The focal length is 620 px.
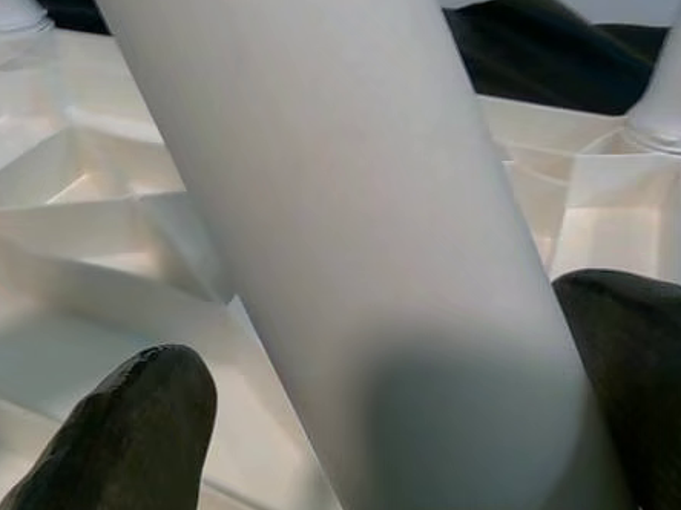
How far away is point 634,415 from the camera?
7.5 centimetres

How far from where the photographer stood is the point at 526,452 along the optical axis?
0.07m

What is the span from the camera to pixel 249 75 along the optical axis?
0.235ft

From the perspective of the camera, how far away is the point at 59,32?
0.43 m

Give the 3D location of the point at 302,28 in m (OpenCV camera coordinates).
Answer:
(-0.004, -0.025, 0.070)

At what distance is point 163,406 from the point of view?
78mm

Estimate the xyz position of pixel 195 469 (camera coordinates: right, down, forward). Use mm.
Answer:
(-20, 30, 84)

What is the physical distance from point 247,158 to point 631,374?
2.08 inches

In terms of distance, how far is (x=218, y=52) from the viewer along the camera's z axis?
7.2cm

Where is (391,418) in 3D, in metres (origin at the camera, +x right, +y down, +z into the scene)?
(0.006, 0.020, 0.074)

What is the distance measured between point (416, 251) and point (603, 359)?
1.17 inches

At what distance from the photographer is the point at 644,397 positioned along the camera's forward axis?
7.3 centimetres

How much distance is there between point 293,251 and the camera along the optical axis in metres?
0.07

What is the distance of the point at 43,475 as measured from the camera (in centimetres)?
6.5

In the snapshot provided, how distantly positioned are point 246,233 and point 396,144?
0.02 meters

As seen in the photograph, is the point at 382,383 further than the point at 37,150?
No

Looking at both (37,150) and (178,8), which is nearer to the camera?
(178,8)

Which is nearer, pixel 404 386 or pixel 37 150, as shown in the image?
pixel 404 386

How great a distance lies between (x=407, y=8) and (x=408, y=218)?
0.03 meters

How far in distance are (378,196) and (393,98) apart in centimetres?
1.2
